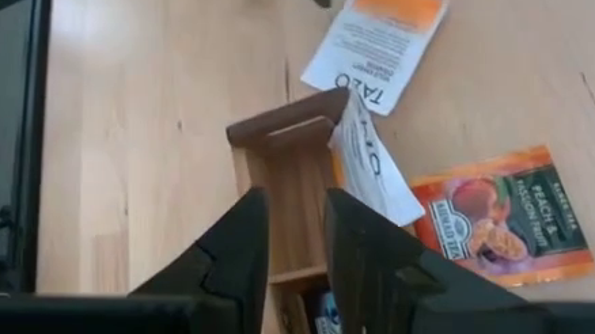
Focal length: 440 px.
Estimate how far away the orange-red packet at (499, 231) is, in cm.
22.3
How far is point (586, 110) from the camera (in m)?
0.229
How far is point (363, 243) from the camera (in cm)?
7.7
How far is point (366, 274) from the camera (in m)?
0.077
